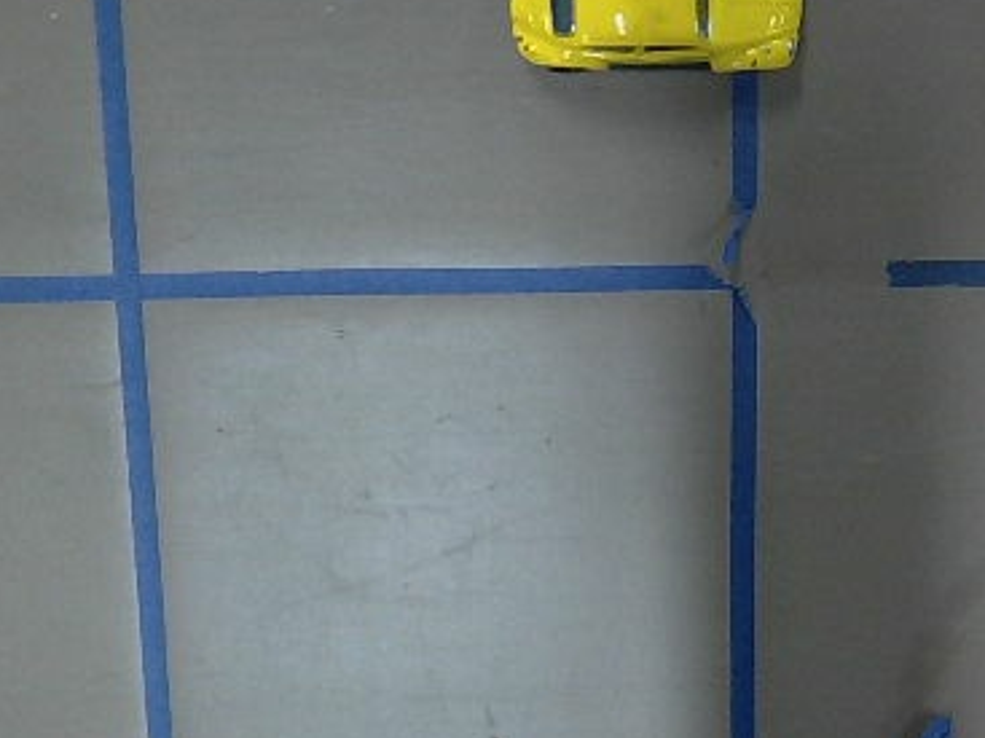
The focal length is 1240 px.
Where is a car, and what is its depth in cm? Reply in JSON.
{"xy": [597, 4], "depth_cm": 43.6}
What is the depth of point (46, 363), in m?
0.492
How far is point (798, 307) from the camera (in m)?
0.491
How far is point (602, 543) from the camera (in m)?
0.506
